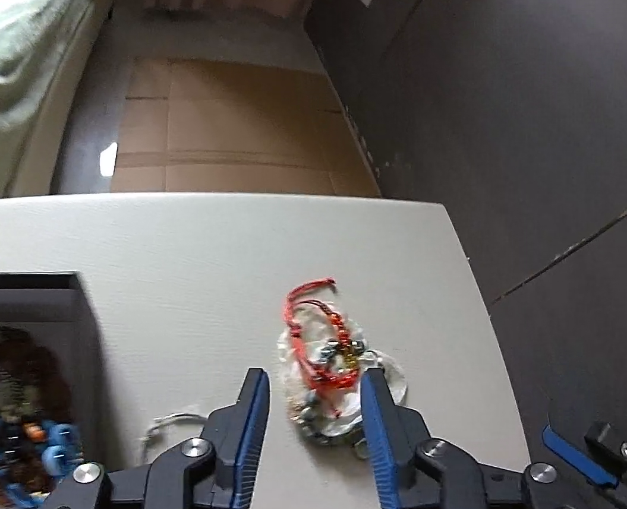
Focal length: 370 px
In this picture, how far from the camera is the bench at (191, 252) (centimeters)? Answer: 22.1 centimeters
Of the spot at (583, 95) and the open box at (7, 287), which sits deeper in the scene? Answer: The spot at (583, 95)
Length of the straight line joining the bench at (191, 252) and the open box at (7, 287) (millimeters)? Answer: 118 millimeters
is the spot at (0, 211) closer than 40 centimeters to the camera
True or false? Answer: True
